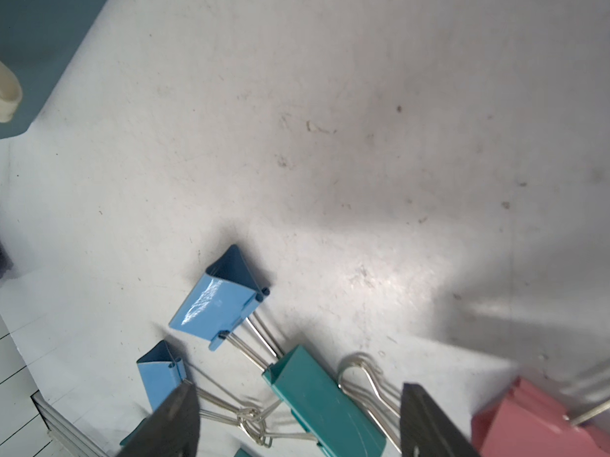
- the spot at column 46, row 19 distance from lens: 5 inches
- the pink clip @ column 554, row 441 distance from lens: 4 inches
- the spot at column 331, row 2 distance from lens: 3 inches
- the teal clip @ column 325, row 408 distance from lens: 5 inches
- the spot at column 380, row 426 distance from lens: 5 inches
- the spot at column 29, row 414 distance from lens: 21 inches
